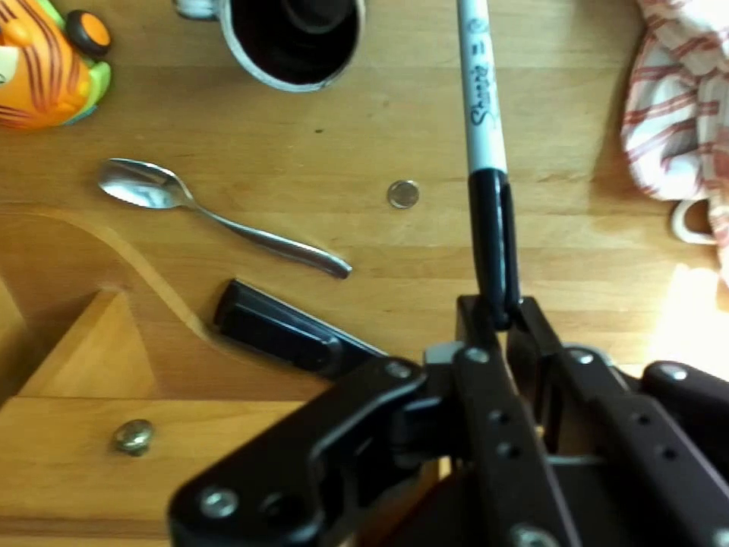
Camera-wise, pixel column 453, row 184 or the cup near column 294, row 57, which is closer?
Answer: cup near column 294, row 57
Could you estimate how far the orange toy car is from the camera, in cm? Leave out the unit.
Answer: 34.7
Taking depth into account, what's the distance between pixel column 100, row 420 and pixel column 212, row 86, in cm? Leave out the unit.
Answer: 23.4
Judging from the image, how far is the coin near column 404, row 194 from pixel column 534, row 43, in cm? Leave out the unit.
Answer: 14.0
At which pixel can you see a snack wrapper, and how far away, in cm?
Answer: not in frame
